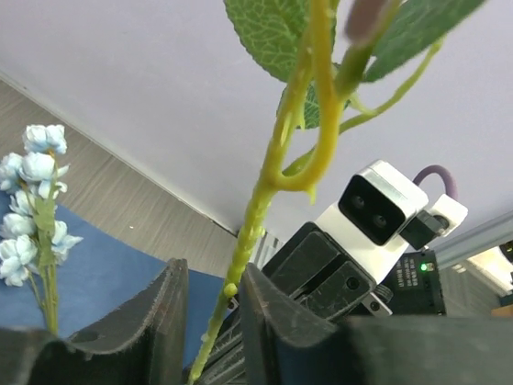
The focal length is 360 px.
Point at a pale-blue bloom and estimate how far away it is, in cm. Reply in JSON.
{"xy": [40, 138], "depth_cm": 50.7}
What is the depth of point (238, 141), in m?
0.624
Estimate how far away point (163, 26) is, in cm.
52.1
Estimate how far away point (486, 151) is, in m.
0.501
